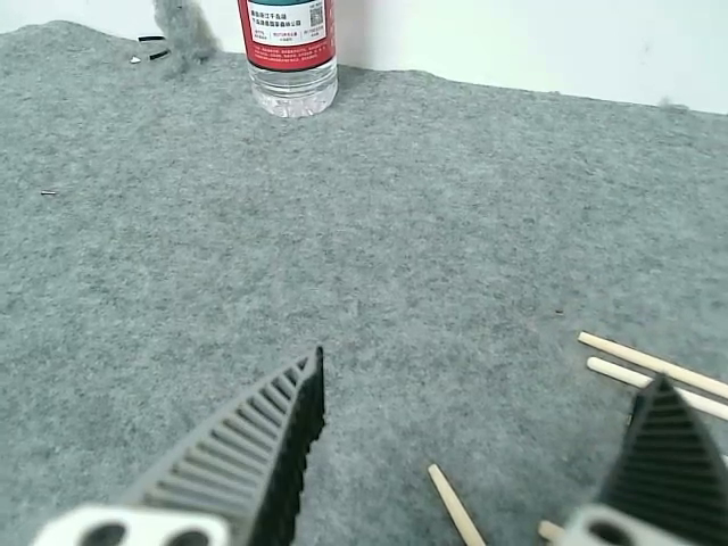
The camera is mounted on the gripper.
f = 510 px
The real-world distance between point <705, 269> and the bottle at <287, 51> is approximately 0.272 meters.
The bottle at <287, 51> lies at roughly 0.329 meters from the camera.
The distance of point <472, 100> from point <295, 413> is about 0.332 meters.
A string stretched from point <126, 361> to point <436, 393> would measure 0.136 meters.
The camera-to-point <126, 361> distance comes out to 0.228 meters.
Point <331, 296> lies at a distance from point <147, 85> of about 0.258 meters.
